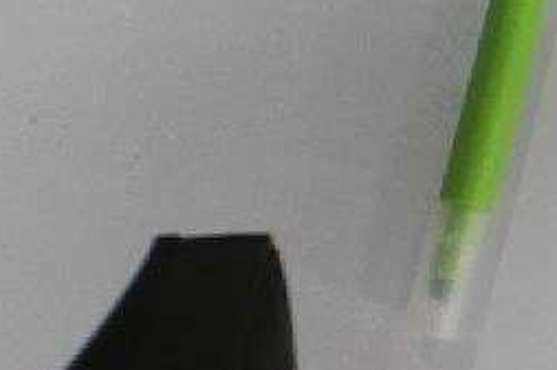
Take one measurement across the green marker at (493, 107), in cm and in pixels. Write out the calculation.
Actual span ≈ 1.6 cm
Endpoints: (465, 100), (521, 115)
Span in pixels = √((521 − 465)² + (115 − 100)²) = 58 px
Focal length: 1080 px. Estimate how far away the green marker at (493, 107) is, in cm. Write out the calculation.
Depth = focal length × actual span ÷ span in pixels = 1080 × 1.6 ÷ 58 = 29.8 cm
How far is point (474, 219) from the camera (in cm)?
30.6
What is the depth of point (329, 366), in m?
0.300
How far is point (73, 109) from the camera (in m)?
0.320
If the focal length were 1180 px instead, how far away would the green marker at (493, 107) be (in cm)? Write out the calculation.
Depth = focal length × actual span ÷ span in pixels = 1180 × 1.6 ÷ 58 = 32.6 cm
